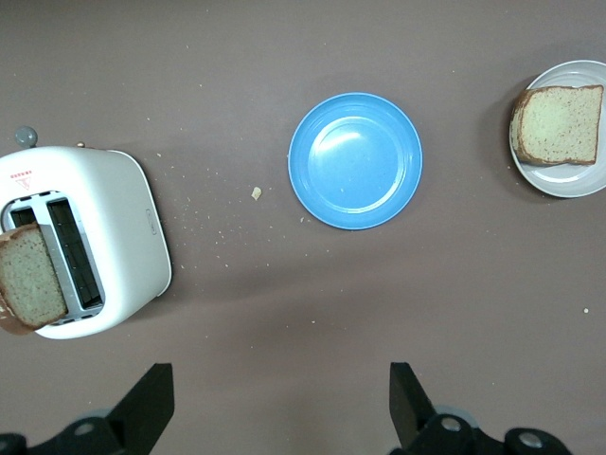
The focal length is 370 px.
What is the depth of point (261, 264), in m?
0.583
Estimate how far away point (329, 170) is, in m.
0.556
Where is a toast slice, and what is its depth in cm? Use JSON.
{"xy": [554, 128], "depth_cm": 52.8}
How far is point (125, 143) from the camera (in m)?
0.552
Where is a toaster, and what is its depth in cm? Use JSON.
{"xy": [89, 199], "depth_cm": 40.6}
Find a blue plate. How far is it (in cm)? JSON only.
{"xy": [354, 155], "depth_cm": 55.4}
